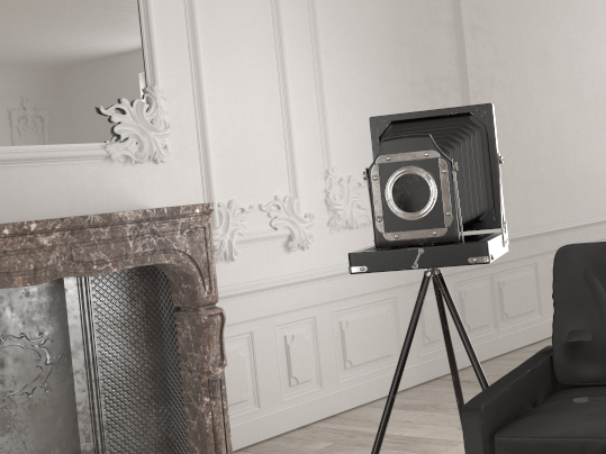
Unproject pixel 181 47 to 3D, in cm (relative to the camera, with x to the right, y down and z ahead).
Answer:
(-59, -88, 493)

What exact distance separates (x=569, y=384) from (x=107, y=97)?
2464 mm

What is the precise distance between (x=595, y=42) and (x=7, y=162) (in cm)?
535

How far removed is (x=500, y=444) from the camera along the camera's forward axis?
281 cm

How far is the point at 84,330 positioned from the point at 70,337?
0.24 feet

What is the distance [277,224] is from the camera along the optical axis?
530 cm

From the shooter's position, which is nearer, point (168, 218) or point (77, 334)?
point (168, 218)

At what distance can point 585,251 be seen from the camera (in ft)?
11.4

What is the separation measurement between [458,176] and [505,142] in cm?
350

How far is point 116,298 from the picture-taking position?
4575 millimetres

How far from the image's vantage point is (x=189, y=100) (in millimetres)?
4946

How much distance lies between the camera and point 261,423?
515 centimetres

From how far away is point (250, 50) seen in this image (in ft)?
17.2

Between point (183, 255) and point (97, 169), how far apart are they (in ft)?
2.04

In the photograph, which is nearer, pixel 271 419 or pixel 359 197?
pixel 271 419

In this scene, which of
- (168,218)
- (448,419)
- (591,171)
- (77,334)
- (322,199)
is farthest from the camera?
(591,171)

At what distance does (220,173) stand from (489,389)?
2.39 m

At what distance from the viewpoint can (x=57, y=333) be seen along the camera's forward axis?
14.8ft

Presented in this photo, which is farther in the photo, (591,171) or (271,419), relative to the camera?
(591,171)

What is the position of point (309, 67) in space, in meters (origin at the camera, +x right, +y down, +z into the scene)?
(0.04, -0.89, 5.56)

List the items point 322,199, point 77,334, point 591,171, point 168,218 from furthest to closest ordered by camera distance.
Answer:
point 591,171
point 322,199
point 77,334
point 168,218

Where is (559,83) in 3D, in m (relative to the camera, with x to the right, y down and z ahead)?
(1.98, -1.11, 7.52)

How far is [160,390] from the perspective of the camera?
455 centimetres
